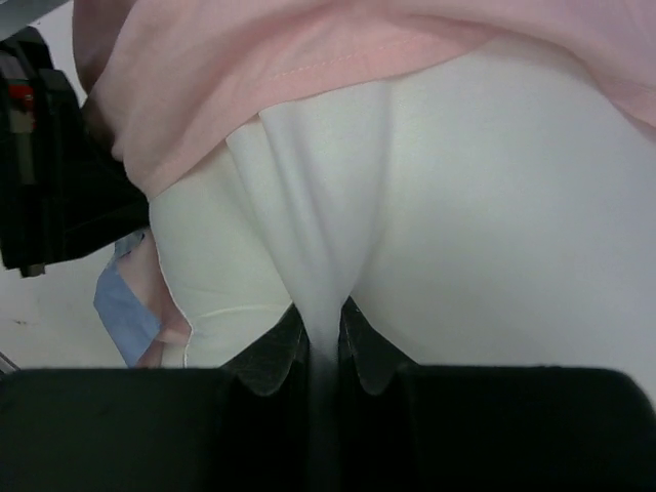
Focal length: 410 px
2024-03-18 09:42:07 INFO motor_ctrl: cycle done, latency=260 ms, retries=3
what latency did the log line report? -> 260 ms
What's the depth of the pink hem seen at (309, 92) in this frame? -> 0.165 metres
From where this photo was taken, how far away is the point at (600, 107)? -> 0.180 metres
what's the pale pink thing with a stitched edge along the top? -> a piece of pink fabric
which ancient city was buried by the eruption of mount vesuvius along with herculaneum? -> pompeii
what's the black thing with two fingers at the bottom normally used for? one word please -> gripping
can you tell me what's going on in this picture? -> a black gripper at the bottom is pinching a fold of white fabric, which bunches up between its fingers. pink fabric with a stitched edge lies across the top, and there's a black mechanical part on the left with a bit of blue and pink material below it.
